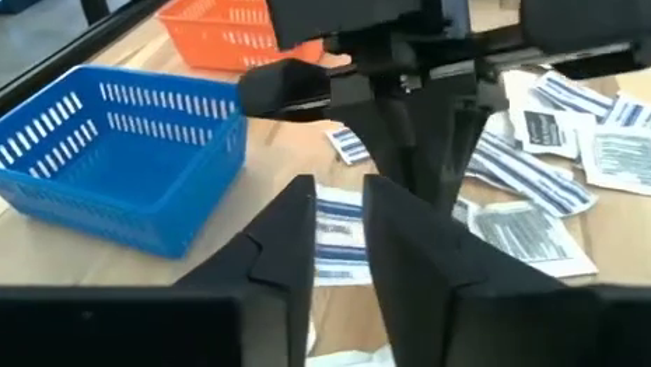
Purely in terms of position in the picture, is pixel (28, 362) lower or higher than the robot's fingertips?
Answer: Lower.
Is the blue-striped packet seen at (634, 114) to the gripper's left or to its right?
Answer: Right.
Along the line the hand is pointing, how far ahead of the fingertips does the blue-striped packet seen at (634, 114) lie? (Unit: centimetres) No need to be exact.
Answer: 20 cm.
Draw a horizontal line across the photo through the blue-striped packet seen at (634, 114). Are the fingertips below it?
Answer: Yes.
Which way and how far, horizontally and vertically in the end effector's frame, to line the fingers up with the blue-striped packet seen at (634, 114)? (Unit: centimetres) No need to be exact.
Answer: Right by 22 cm, down by 5 cm.
